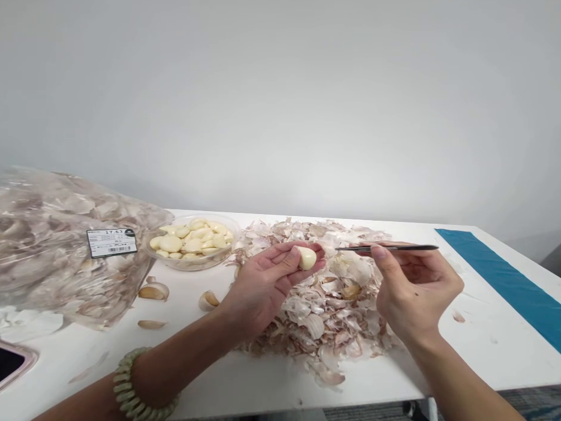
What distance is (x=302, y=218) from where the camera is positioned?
0.484 metres

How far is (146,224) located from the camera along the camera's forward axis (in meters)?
0.324

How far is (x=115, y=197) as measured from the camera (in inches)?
12.39

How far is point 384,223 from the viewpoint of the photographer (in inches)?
19.30

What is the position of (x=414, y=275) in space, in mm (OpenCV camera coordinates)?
(133, 86, 175)

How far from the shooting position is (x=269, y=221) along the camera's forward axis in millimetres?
466

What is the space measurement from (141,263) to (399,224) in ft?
1.860

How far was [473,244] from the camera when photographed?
1.462 feet

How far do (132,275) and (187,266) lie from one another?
6.2 centimetres

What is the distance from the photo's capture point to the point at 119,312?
26.0 centimetres

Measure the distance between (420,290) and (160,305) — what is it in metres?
0.312

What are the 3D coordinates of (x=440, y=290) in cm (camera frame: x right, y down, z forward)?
(13.3, 8.8, 14.4)

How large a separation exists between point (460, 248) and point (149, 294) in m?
0.644

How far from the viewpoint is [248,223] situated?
1.446ft

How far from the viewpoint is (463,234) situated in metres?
0.479

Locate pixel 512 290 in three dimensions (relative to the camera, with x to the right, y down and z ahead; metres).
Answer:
(0.442, 0.203, 0.317)
